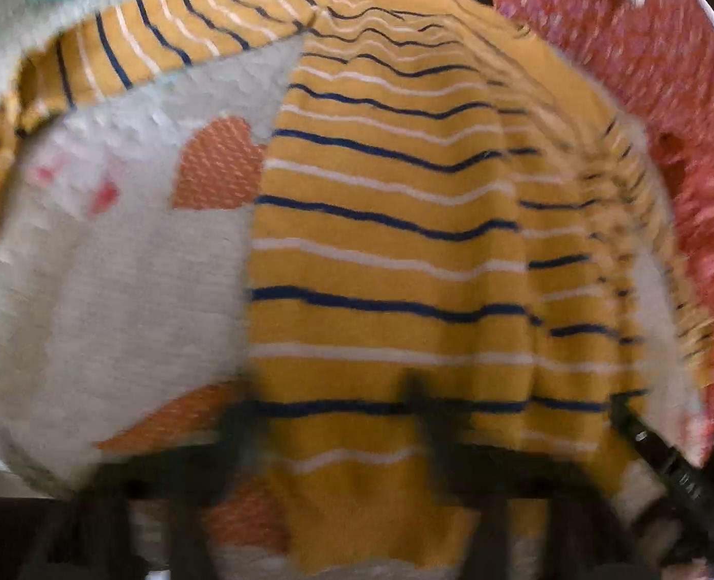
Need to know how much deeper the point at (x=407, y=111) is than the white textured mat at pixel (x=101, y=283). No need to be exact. About 0.06 metres.
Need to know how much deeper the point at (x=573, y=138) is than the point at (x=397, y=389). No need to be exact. About 0.09 metres.
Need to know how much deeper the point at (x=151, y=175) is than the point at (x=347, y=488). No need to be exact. About 0.03 metres.
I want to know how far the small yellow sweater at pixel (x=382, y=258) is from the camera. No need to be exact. That's 0.13 metres.
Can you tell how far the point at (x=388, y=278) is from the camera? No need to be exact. Roughly 0.12 metres.
